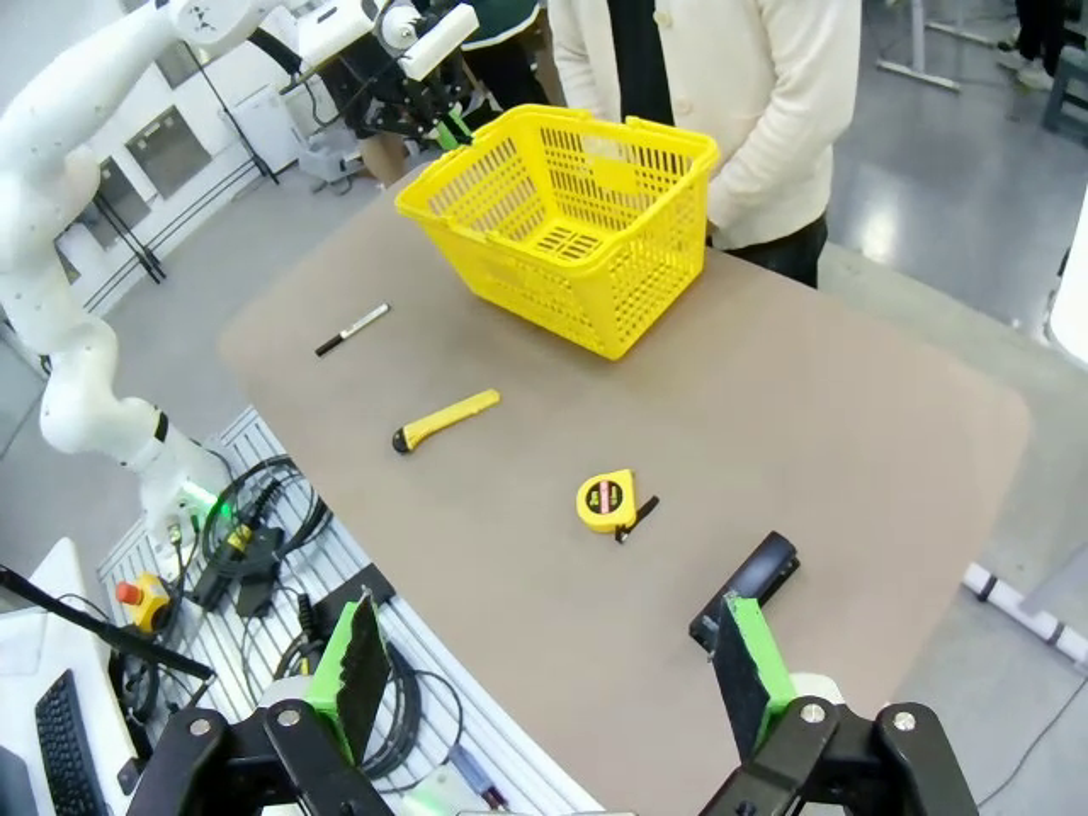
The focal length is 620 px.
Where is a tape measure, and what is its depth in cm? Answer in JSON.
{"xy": [606, 505], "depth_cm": 60.8}
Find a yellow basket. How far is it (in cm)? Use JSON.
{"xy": [568, 216], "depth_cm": 90.6}
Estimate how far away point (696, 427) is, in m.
0.649
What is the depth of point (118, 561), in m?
1.014
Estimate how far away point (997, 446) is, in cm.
52.2
